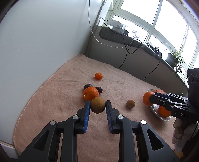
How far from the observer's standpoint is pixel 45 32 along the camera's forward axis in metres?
0.10

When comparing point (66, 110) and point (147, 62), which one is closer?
point (66, 110)

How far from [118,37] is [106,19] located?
2.564 feet

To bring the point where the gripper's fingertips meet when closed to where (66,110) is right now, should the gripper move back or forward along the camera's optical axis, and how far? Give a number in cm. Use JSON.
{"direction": "forward", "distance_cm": 2.7}

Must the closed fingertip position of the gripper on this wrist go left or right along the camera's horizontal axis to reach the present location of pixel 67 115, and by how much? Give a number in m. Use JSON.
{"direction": "left", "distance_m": 0.068}

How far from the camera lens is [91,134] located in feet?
0.43

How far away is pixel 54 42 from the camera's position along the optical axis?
152 millimetres

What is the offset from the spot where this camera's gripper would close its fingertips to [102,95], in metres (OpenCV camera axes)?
(0.013, 0.004, 0.096)

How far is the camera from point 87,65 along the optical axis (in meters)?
0.33

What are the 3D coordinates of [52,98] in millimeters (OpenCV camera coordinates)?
(-113, 40, 163)

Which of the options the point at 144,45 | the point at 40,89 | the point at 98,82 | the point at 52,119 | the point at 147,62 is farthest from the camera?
the point at 147,62

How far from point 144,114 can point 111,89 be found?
0.496ft

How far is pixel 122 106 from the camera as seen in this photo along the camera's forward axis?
8.74 inches

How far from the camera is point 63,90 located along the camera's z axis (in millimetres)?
196

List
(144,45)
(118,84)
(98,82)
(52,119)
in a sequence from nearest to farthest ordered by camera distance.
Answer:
(52,119), (98,82), (118,84), (144,45)

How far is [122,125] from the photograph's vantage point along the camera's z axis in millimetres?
67

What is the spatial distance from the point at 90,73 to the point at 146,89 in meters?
0.30

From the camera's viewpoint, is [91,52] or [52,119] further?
[91,52]

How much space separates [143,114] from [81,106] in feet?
0.69

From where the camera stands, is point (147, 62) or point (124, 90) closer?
point (124, 90)

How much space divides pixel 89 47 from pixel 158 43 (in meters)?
1.31

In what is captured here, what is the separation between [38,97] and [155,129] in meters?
0.37

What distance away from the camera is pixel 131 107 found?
0.22 meters

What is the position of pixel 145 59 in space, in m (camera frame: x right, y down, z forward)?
(0.338, -0.170, 0.458)

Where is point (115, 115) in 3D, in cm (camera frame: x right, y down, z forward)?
(2.2, 3.9, 8.7)

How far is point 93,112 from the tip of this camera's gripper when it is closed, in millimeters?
59

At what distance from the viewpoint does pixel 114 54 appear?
0.49 m
